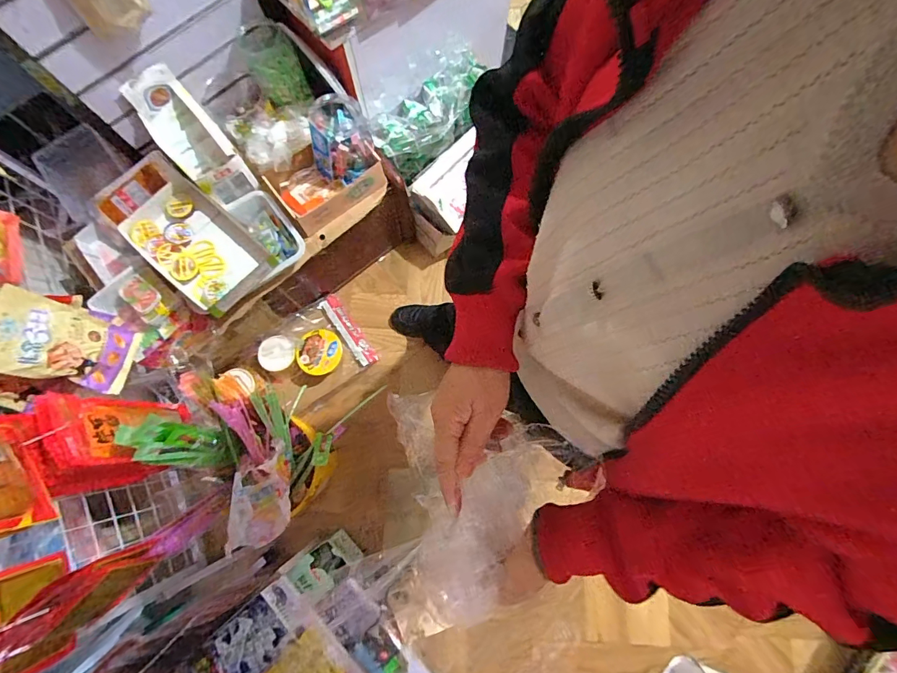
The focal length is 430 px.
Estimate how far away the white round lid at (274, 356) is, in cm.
125.3
